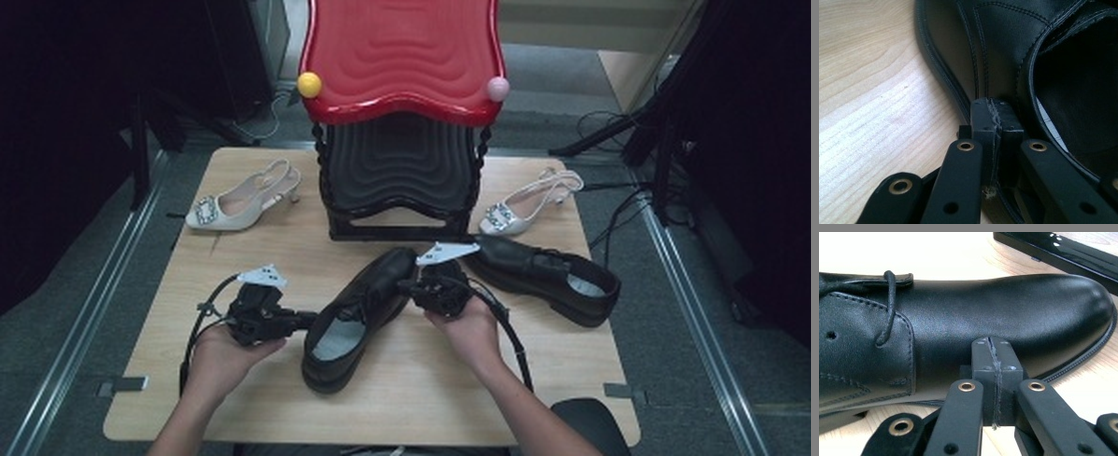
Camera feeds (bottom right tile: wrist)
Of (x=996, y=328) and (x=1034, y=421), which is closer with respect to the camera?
(x=1034, y=421)

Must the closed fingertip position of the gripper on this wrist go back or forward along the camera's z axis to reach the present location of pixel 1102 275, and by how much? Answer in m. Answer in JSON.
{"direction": "forward", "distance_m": 0.056}

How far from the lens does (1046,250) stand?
0.644 feet

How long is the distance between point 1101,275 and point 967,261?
0.134 meters

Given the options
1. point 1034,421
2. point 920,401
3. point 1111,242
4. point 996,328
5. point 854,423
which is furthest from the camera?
point 1111,242

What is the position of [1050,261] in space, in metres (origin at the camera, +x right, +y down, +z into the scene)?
(0.081, -0.082, 0.198)

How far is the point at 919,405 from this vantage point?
145 mm

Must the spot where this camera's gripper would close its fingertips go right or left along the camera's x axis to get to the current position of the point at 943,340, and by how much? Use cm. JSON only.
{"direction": "left", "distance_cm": 2.2}

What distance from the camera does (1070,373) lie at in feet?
0.452

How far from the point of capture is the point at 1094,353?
0.136m

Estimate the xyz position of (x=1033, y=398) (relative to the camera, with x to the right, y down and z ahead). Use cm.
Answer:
(2.1, 1.7, 6.4)

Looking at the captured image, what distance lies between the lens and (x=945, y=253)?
244 millimetres

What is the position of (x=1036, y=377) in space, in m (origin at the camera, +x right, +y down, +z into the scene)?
(0.041, 0.020, 0.121)

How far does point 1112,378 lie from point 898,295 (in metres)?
0.146

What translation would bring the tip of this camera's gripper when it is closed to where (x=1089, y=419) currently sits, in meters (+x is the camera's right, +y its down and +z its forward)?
(0.067, 0.042, 0.016)

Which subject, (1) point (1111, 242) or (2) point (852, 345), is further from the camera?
(1) point (1111, 242)

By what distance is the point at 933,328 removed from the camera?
0.304 feet

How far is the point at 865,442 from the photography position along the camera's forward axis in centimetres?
15.1

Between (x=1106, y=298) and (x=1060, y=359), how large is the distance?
49 millimetres

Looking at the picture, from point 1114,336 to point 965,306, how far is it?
0.125 meters

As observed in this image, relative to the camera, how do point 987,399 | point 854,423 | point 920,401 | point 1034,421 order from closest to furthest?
point 1034,421 → point 987,399 → point 920,401 → point 854,423

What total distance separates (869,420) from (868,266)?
200 mm

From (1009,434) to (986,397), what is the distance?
69mm

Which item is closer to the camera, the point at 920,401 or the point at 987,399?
the point at 987,399

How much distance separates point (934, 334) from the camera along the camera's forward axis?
0.093 m

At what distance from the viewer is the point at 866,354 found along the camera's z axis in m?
0.086

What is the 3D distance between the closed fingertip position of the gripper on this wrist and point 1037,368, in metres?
0.028
